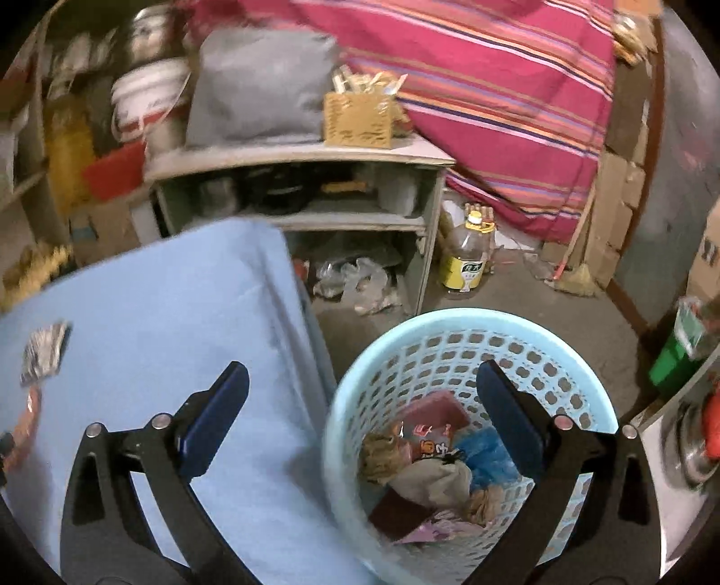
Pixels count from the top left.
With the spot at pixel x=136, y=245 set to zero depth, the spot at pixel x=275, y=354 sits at -11.3 inches.
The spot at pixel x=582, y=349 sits 32.4 inches from the camera.
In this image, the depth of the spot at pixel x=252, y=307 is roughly 10.5 inches.
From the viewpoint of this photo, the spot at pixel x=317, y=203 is 30.5 inches away.
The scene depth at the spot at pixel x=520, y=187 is 38.4 inches.
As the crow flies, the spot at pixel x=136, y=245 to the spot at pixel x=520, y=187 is 53.0 inches.
